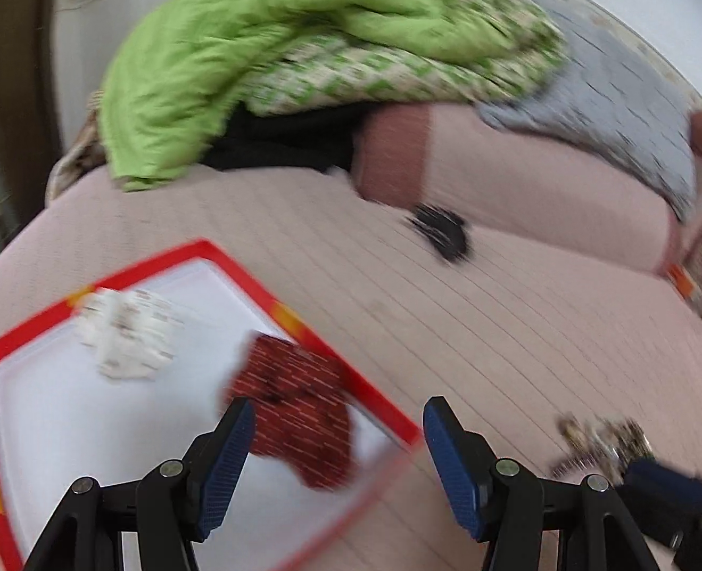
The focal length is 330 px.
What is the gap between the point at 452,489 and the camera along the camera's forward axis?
0.244 feet

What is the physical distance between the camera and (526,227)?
1.668 ft

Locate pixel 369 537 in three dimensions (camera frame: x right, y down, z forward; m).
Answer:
(0.012, 0.140, 0.143)

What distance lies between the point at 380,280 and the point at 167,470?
0.28 m

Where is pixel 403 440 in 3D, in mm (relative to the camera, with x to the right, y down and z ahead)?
(33, 95, 183)

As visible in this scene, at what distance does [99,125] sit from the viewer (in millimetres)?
420

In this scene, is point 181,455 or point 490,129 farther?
point 490,129

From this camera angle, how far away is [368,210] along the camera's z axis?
0.46m

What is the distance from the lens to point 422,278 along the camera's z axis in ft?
1.12

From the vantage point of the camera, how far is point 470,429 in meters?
0.21

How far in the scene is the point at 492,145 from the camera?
0.46 m

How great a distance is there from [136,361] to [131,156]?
36.3cm

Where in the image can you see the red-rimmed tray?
(338,356)

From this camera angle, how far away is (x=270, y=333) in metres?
0.24

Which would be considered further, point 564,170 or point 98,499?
point 564,170

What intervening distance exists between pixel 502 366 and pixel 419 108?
0.40 metres

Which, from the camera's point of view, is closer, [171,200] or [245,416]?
[245,416]

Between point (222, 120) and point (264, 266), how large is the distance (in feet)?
1.05
